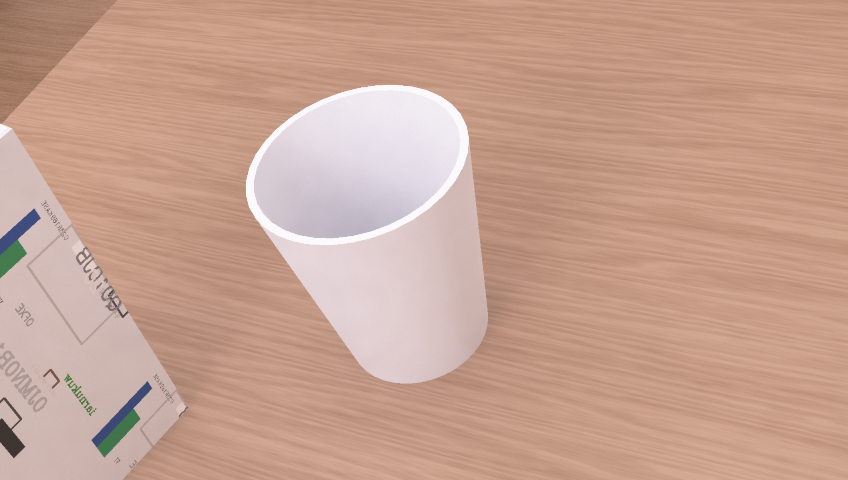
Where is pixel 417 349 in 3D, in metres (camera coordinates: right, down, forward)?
(-0.002, 0.041, 0.460)

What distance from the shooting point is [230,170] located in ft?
1.964

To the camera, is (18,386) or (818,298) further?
(818,298)

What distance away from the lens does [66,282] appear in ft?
1.404

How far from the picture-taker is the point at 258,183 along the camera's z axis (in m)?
0.443

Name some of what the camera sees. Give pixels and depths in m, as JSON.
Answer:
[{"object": "cup", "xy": [369, 183], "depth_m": 0.485}]

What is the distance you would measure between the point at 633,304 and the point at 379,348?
0.335ft

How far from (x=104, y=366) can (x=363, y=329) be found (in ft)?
0.320

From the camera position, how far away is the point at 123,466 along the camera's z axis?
0.478 meters

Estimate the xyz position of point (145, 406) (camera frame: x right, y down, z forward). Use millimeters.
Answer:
(-109, 65, 477)

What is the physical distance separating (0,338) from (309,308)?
0.470ft

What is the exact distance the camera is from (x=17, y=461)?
0.435 metres

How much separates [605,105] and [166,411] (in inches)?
9.47

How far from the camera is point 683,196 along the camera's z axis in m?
0.513

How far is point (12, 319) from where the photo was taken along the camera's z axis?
16.31 inches

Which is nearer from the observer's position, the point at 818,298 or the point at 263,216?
the point at 263,216

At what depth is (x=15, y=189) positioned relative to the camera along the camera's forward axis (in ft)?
1.311

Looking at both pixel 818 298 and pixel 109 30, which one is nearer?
pixel 818 298
